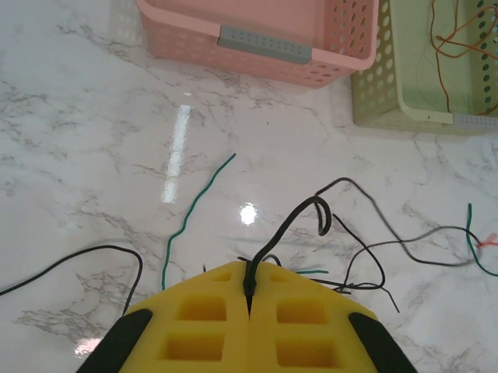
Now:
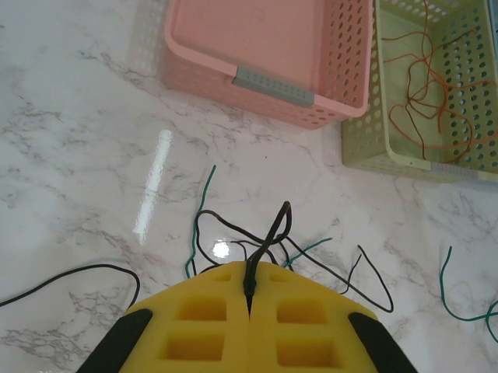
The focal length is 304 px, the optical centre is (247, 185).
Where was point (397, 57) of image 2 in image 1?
out of view
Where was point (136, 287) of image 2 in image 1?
[139, 267]
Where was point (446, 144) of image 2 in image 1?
[476, 90]
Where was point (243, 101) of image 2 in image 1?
[237, 63]
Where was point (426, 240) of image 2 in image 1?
[450, 200]
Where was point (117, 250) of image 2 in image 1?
[119, 230]
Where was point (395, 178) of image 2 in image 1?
[415, 134]
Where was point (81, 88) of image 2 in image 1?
[64, 67]
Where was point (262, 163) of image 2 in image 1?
[264, 130]
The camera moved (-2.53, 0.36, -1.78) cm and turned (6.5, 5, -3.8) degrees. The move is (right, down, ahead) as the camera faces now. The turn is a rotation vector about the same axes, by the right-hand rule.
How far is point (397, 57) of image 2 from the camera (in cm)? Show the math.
Same point in image 1: out of view, so can't triangulate
Depth by eye: about 45.9 cm
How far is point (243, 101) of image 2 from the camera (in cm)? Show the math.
Same point in image 1: (237, 63)
Lens distortion: small
Corrected for the turn = (237, 63) rotated by (-6.5, -5, 3.8) degrees = (218, 100)
Parallax in x = 218 - 243 = -25 px
Pixels from centre = 218 - 247 = -29 px
Depth = (focal length * move right - pixels from centre * move ahead) / parallax = (304 * (-2.53) - (-29) * (-1.78)) / (-25) = (-769.12 - 51.62) / (-25) = -820.74 / (-25) = 32.8 cm
